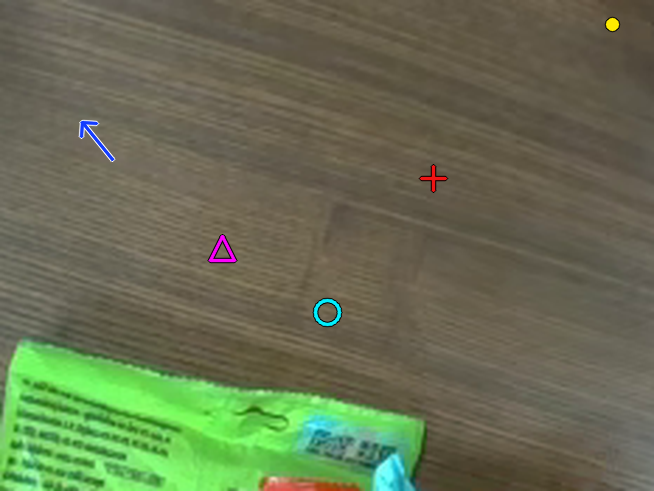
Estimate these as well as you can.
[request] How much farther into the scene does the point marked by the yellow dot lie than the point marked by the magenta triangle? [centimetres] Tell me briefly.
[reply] 6.8 cm, approximately.
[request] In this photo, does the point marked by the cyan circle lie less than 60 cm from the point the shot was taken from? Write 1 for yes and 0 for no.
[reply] 1
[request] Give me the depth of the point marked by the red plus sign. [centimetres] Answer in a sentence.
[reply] That's 35.0 cm.
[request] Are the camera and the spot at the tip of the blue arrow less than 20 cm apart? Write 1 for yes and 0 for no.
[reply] 0
